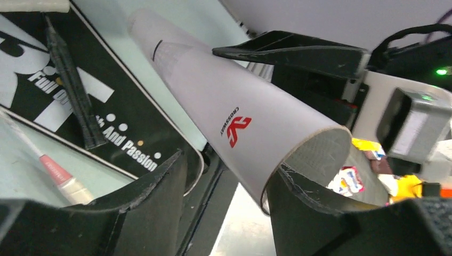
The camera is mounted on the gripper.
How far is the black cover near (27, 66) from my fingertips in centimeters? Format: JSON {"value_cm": 34.2}
